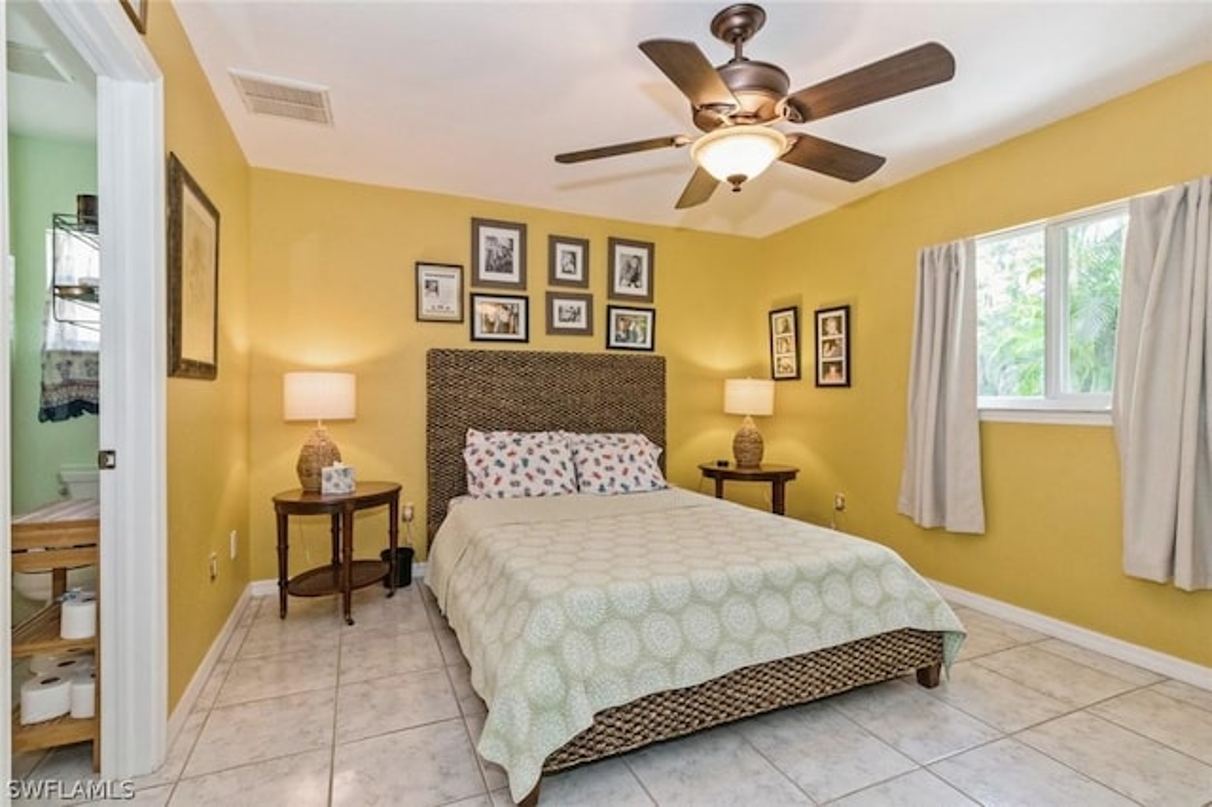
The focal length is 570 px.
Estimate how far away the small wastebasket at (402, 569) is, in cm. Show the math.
Edge pixels: (400, 546), (400, 588)
Physical span ≈ 25.8 cm
Span in the image = 588 - 546 = 42 px
Depth = focal length · physical span / span in the image = 570 · 25.8 / 42 = 350.1 cm
